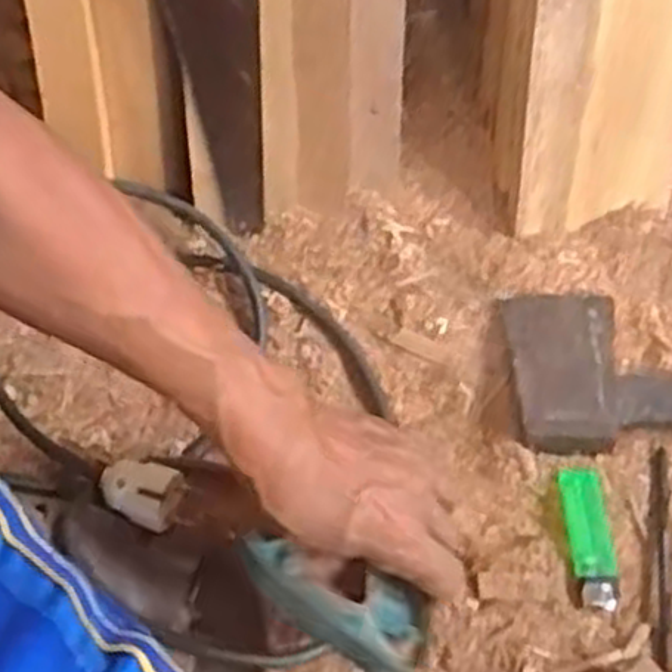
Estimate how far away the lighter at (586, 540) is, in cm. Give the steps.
Endpoints: (576, 466), (603, 612)
True span ≈ 9.0 cm
Span in the image = sqrt((603 - 576)^2 + (612 - 466)^2) = 148 px
Focal length ≈ 1080 px
Distance = focal length * true span / span in the image = 1080 * 9.0 / 148 = 65.7 cm
